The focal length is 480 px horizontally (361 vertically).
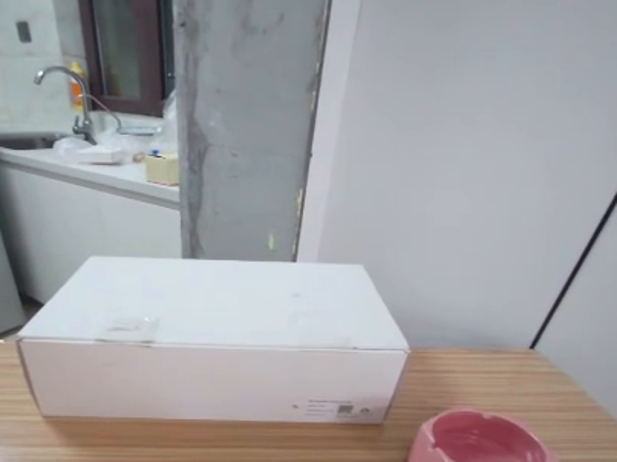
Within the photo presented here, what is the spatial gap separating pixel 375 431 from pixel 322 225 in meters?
0.442

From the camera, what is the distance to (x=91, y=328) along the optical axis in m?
0.402

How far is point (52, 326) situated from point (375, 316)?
30.6 cm

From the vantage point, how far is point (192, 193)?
0.864 m

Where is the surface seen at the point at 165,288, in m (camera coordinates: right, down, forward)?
(-0.158, 0.084, 0.505)

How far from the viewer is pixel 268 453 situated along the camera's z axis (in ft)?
1.323

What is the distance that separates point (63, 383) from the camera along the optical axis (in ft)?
1.303

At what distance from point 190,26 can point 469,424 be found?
2.532ft

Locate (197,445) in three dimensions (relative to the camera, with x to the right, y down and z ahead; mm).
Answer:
(-103, 266, 403)

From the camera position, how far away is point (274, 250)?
790 millimetres

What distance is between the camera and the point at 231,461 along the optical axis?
1.268 feet

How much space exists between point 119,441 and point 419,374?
1.164 ft

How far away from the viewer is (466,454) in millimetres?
407

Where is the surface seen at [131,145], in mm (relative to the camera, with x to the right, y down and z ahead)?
(-498, -311, 1358)

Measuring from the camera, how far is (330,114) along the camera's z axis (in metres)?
0.736

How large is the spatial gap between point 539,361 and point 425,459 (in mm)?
317

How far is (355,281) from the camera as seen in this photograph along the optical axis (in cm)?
56.0
